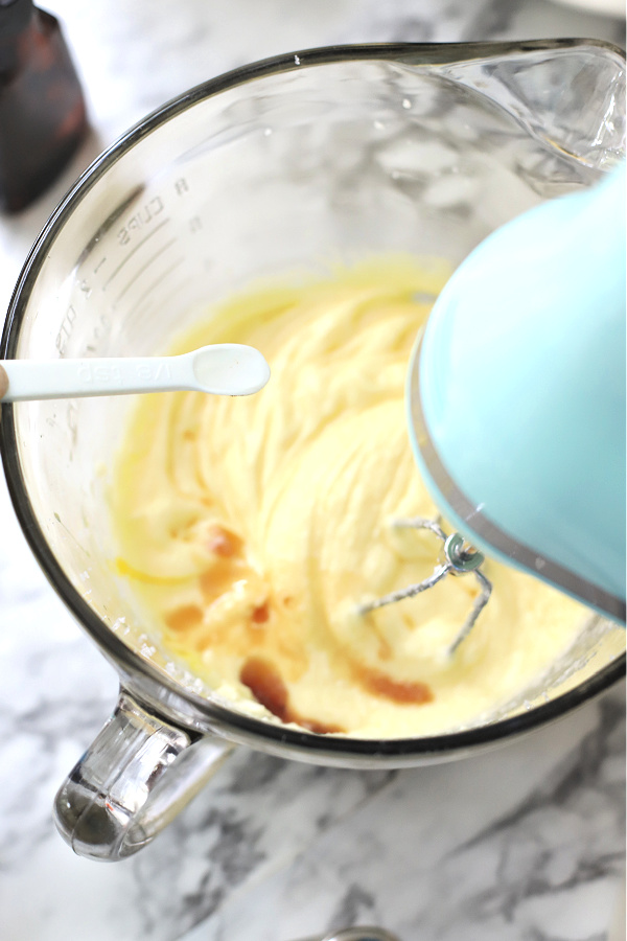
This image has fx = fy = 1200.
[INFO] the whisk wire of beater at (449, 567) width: 1.7 inches
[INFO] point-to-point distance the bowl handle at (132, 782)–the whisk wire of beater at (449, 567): 4.9 inches
